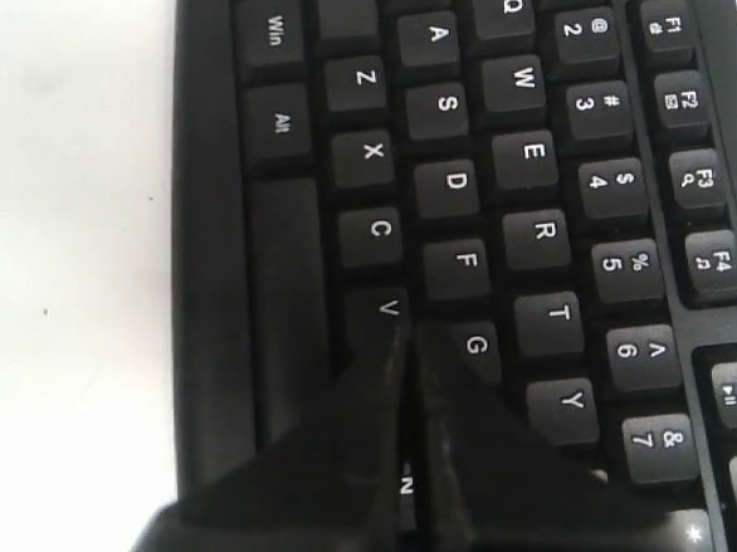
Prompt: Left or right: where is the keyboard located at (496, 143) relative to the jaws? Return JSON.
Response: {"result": "right"}

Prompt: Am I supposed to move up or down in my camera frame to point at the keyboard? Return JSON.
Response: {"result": "up"}

